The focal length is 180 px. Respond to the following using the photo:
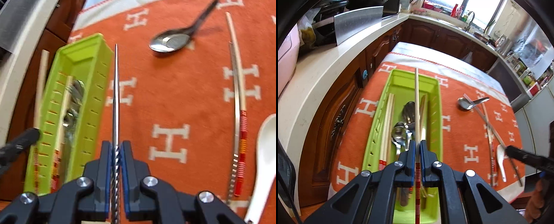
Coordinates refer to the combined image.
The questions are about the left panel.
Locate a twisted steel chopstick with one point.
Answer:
(116, 101)

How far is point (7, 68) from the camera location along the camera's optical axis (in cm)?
35.2

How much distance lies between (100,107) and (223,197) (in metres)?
0.214

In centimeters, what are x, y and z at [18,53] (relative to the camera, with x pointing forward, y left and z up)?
(34.2, 27.8, 13.6)

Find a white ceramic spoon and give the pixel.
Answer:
(269, 156)

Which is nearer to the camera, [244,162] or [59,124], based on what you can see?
[244,162]

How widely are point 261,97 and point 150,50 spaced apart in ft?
0.577

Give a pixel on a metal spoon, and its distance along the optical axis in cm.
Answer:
[169,41], 24.7 cm

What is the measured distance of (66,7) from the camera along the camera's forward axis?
480 millimetres

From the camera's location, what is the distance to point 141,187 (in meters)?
0.080

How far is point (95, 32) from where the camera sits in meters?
0.362

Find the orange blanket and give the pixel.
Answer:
(174, 84)

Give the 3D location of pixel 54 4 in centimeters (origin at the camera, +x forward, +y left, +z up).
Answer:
(41.8, 23.5, 31.4)

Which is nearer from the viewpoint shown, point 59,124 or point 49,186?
point 49,186

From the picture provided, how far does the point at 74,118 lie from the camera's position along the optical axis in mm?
292

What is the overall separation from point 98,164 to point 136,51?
0.230m

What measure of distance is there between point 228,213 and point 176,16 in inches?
11.26

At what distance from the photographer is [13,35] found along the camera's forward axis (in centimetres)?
36.9

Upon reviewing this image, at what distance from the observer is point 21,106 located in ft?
1.229

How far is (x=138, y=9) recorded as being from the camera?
0.317 meters

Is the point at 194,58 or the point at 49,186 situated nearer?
the point at 194,58
